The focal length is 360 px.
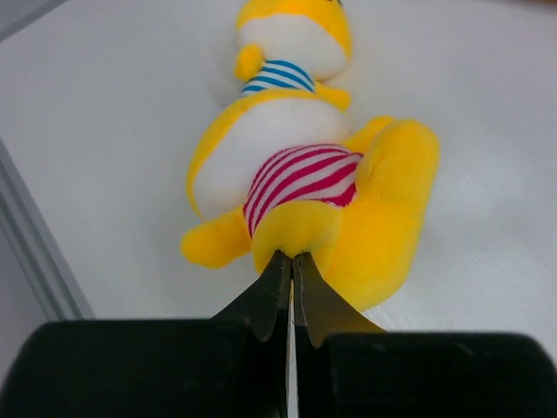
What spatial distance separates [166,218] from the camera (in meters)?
0.42

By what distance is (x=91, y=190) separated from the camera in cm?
43.1

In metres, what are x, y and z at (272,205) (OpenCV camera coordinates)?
(-0.003, -0.002, 0.176)

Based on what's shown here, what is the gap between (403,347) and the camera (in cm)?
3.2

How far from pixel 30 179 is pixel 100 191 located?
92mm

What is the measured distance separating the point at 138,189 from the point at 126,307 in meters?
0.13

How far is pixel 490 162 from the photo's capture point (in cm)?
38.8

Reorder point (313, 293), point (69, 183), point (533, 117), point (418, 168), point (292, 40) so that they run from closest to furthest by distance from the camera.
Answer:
point (313, 293), point (418, 168), point (292, 40), point (533, 117), point (69, 183)

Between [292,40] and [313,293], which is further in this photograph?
[292,40]

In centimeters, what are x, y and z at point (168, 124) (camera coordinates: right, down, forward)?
(-13.0, -10.0, 43.3)

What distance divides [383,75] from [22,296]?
1.587 feet

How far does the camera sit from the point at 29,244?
439mm

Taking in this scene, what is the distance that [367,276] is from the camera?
6.19 inches

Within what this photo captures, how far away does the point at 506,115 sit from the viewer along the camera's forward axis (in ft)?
1.29

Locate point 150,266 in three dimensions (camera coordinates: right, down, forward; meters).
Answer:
(-0.144, 0.065, 0.411)

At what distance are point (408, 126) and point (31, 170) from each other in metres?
0.46

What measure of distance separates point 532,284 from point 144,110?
475 millimetres

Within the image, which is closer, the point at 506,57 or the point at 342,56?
the point at 342,56

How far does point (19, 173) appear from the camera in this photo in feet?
1.46

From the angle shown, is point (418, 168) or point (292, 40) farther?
point (292, 40)

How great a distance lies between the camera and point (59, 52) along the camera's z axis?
0.46 metres

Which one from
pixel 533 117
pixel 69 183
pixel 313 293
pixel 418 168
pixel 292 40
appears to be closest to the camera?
pixel 313 293

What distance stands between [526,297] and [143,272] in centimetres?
41.4
